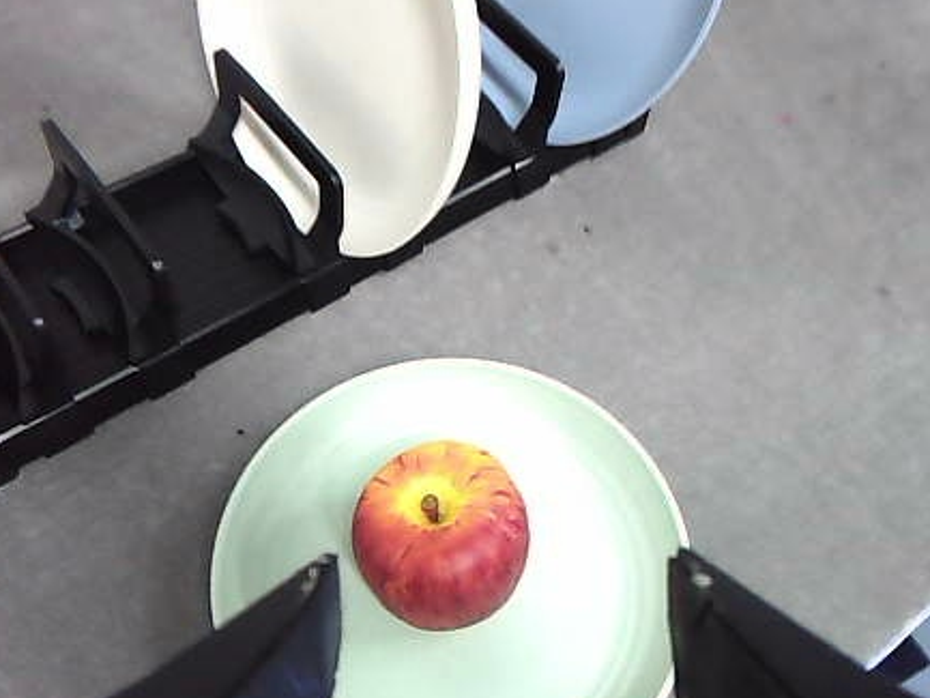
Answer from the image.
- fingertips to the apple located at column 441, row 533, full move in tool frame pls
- Left 0.024 m; down 0.107 m; forward 0.207 m.
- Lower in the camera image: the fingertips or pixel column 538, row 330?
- The fingertips.
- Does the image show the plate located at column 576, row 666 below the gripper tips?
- Yes.
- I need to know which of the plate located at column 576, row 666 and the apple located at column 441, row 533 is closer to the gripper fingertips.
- The apple.
